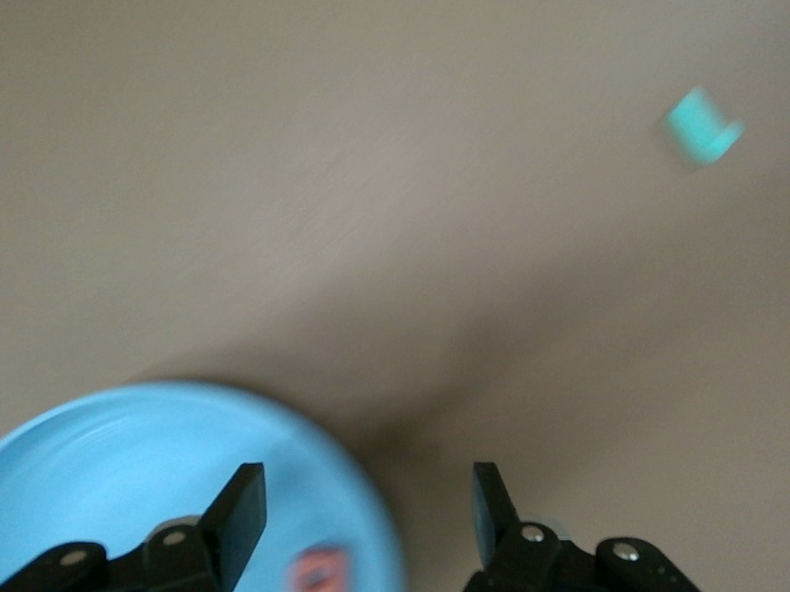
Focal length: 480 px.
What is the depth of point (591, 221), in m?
0.23
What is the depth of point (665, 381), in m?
0.24
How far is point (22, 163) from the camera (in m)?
0.21
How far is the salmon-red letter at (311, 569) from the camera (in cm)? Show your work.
True size: about 2.8 cm
Endpoints: (290, 569), (348, 569)
Apparent size = 348 - 290 = 58 px
Distance from the camera = focal length * true size / apparent size = 480 * 2.8 / 58 = 23.2 cm
